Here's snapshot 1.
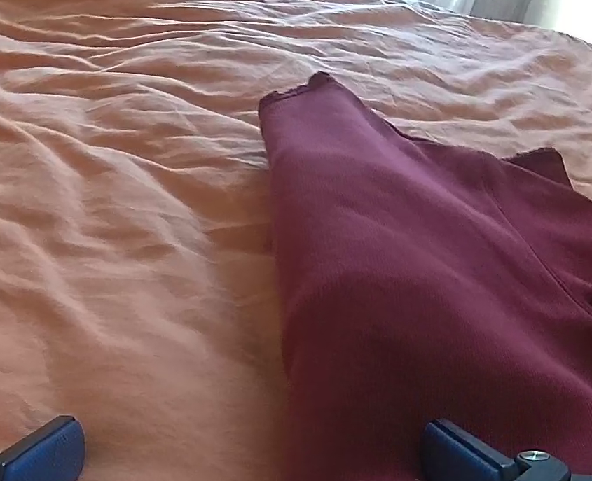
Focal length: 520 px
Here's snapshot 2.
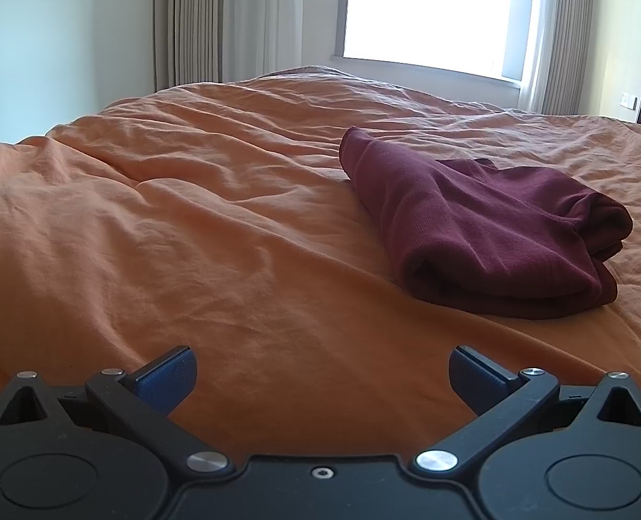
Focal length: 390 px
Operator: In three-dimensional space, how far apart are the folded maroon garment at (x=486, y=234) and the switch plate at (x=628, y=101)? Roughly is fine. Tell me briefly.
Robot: approx 247 centimeters
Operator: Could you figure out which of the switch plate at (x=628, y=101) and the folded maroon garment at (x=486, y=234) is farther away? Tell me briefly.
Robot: The switch plate is deeper.
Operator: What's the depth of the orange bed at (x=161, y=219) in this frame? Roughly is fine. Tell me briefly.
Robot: Maybe 30 centimeters.
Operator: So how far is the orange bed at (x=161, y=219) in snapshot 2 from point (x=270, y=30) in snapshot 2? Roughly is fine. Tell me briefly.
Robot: ~259 centimeters
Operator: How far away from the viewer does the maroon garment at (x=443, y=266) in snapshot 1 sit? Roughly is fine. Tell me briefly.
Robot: Approximately 19 centimeters.
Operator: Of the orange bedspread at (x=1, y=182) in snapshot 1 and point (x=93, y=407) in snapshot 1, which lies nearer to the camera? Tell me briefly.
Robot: Point (x=93, y=407) in snapshot 1 is nearer the lens.
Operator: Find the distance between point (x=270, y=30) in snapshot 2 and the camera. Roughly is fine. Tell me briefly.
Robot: 236 centimeters or so.
